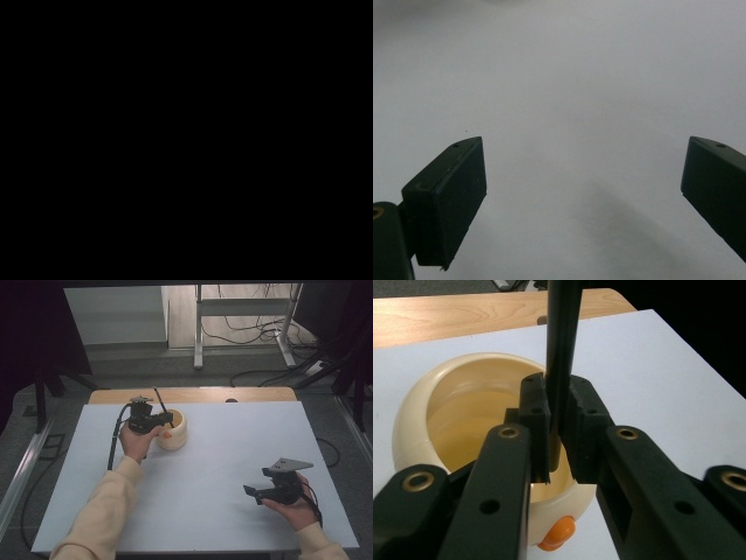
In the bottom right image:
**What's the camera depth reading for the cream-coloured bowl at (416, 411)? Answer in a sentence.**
From the lens, the cream-coloured bowl at (416, 411) is about 9.9cm away.

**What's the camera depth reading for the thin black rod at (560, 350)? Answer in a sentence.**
From the lens, the thin black rod at (560, 350) is about 8.6cm away.

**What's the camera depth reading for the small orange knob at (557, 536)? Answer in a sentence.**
From the lens, the small orange knob at (557, 536) is about 10.3cm away.

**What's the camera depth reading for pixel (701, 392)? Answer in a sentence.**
From the lens, pixel (701, 392) is about 41.0cm away.

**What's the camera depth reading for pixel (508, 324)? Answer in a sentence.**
From the lens, pixel (508, 324) is about 34.4cm away.

